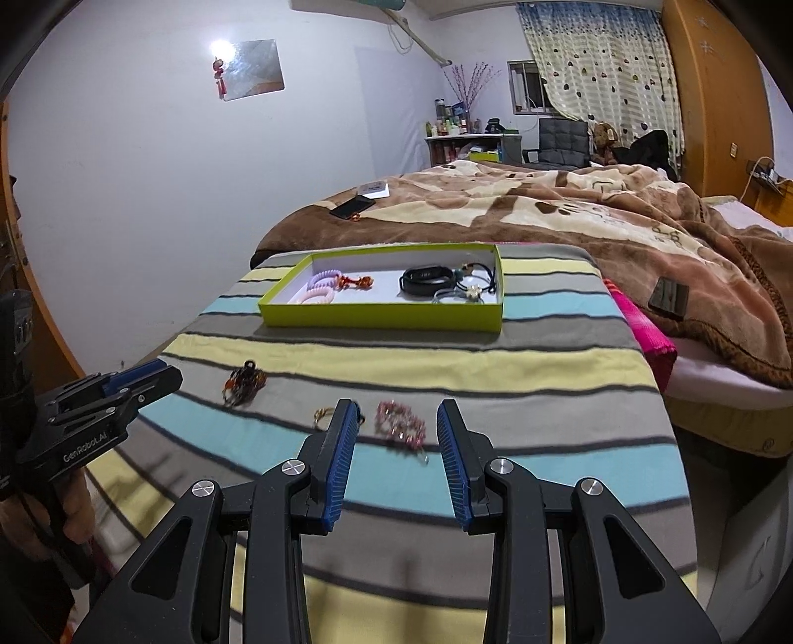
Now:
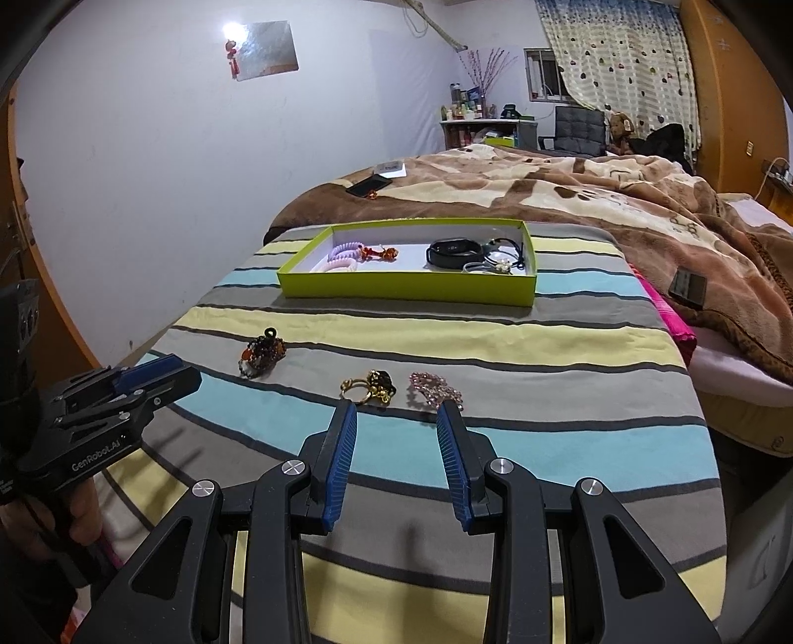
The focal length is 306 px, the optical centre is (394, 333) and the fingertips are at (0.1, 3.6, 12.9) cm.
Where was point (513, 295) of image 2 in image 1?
[481, 322]
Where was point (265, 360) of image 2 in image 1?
[247, 389]
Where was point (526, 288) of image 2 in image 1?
[493, 314]
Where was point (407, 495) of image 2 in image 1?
[393, 519]
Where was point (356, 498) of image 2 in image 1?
[346, 523]
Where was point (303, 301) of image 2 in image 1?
[282, 331]
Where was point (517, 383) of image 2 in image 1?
[479, 410]
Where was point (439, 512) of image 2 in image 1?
[427, 535]
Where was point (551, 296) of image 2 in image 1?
[521, 320]
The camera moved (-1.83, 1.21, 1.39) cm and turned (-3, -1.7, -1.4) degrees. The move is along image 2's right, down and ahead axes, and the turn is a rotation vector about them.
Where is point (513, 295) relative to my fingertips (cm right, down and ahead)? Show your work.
Same point in image 1: (481, 322)
Lens distortion: too large to triangulate
Estimated depth ~ 26.4 cm
Right of the camera ~ 10.9 cm
Down from the camera ~ -3.4 cm
From the fingertips = (right, down, depth) - fingertips = (10.9, -3.4, 26.4) - (0.1, 3.6, 12.9) = (10.8, -7.0, 13.5) cm
Would the fingertips close on that exact spot? no
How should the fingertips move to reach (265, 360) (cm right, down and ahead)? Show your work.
Same point in image 1: (247, 389)
Lens distortion: small
Without the rotation = (247, 389) rotated by (3, 1.7, 1.4) degrees = (258, 369)
Disparity in y = 369 - 360 = 9 px, too small to triangulate
Estimated depth ~ 25.2 cm
Right of the camera ~ -11.4 cm
Down from the camera ~ 2.4 cm
From the fingertips = (right, down, depth) - fingertips = (-11.4, 2.4, 25.2) - (0.1, 3.6, 12.9) = (-11.5, -1.2, 12.3) cm
Would the fingertips close on that exact spot? no
